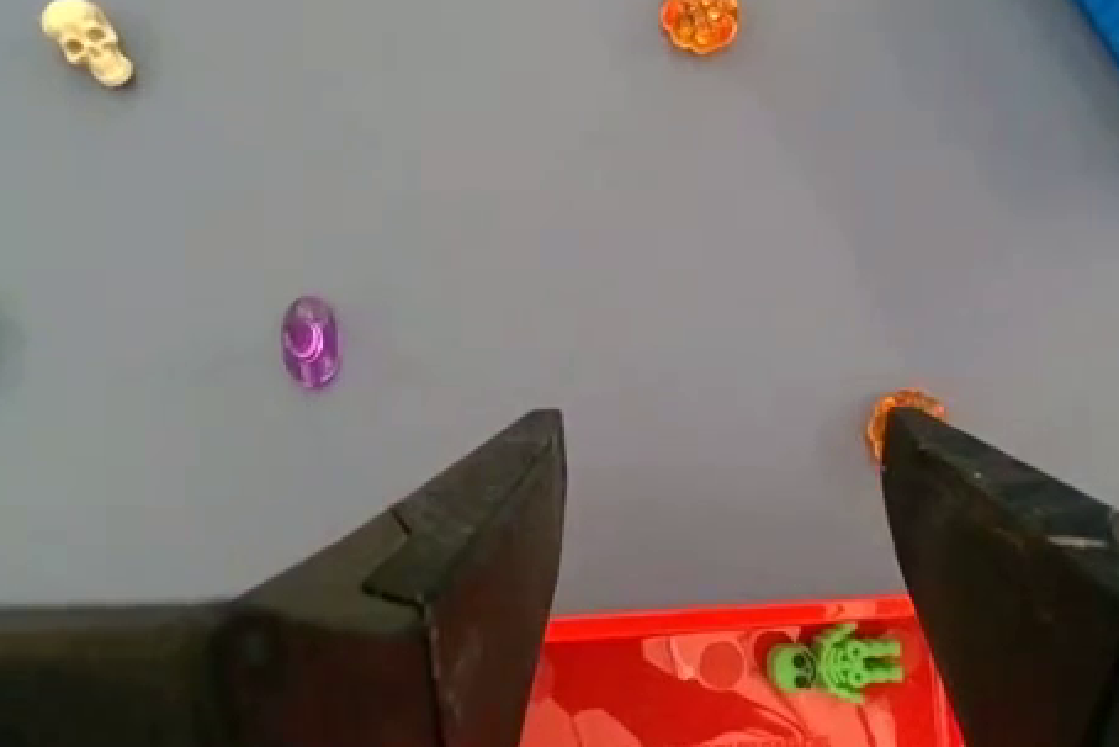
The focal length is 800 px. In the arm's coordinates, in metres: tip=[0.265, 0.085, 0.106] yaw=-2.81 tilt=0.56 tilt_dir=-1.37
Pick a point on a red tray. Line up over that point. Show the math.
Red tray: at (683, 664)
Going straight down, the gripper lands at: (659, 462)
Offset right in the picture ≈ 0.006 m
Offset up in the picture ≈ -0.052 m
Picture right, in the arm's axes = (cos(yaw), sin(yaw)) = (cos(-2.81), sin(-2.81)) = (-0.946, -0.326)
Picture up, in the arm's axes = (-sin(yaw), cos(yaw)) = (0.326, -0.946)
Move = offset right · picture right + offset up · picture up = 0.006 · (-0.946, -0.326) + (-0.052) · (0.326, -0.946) = (-0.023, 0.047) m
Goal = tip + move = (0.265, 0.085) + (-0.023, 0.047) = (0.242, 0.132) m
Length of the move = √((-0.023)² + 0.047²) = 0.052 m
Lined up before moving (within 0.02 m)? 0.052 ≥ 0.02, so no
